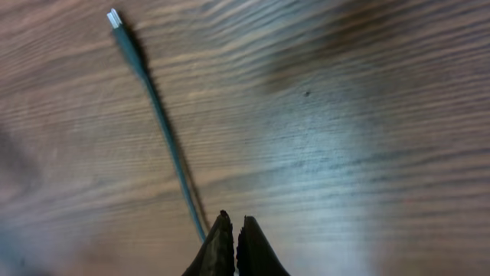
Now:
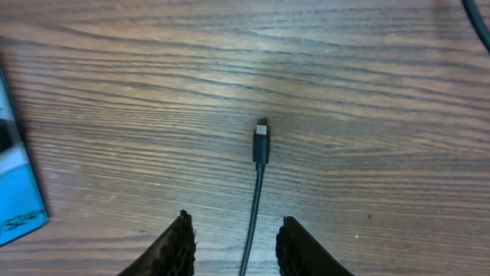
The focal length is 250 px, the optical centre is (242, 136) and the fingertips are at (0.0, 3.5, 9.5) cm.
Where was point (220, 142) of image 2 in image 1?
[92, 59]
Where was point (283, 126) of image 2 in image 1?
[138, 4]
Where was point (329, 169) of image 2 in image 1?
[223, 44]
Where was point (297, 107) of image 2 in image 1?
out of view
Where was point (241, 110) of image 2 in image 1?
[82, 5]
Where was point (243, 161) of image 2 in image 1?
[125, 74]
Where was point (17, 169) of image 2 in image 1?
out of view
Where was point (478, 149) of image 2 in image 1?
out of view
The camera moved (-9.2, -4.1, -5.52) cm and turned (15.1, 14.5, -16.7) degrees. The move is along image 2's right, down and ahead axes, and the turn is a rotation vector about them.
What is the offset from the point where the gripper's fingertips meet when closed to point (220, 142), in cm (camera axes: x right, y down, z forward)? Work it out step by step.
In image 1: (92, 59)
Lens distortion: small
Corrected for the turn = (92, 59) rotated by (-15.1, -14.5, 16.7) degrees = (31, 65)
Disparity in x = 31 - 220 = -189 px
Pixels from centre = 31 - 242 = -211 px
Depth = (focal length * move right - pixels from centre * move ahead) / disparity = (250 * (-9.2) - (-211) * (-5.52)) / (-189) = (-2300 - 1164.72) / (-189) = -3464.72 / (-189) = 18.3 cm
Right of the camera = (x - centre x) * depth / focal length = (220 - 242) * 18.3 / 250 = -1.6 cm
Down from the camera = (y - centre y) * depth / focal length = (142 - 136) * 18.3 / 250 = 0.4 cm
From the fingertips = (right, down, depth) - fingertips = (-1.6, 0.4, 18.3) - (0.0, 3.5, 9.5) = (-1.6, -3.1, 8.8) cm
Would closing now pinch that exact spot? no
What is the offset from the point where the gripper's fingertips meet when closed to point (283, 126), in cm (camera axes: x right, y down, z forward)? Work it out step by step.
In image 1: (138, 4)
Lens distortion: small
Corrected for the turn = (138, 4) rotated by (-15.1, -14.5, 16.7) degrees = (108, 36)
Disparity in x = 108 - 283 = -175 px
Pixels from centre = 108 - 242 = -134 px
Depth = (focal length * move right - pixels from centre * move ahead) / disparity = (250 * (-9.2) - (-134) * (-5.52)) / (-175) = (-2300 - 739.68) / (-175) = -3039.68 / (-175) = 17.4 cm
Right of the camera = (x - centre x) * depth / focal length = (283 - 242) * 17.4 / 250 = 2.9 cm
Down from the camera = (y - centre y) * depth / focal length = (126 - 136) * 17.4 / 250 = -0.7 cm
From the fingertips = (right, down, depth) - fingertips = (2.9, -0.7, 17.4) - (0.0, 3.5, 9.5) = (2.9, -4.2, 7.9) cm
Would closing now pinch that exact spot? no
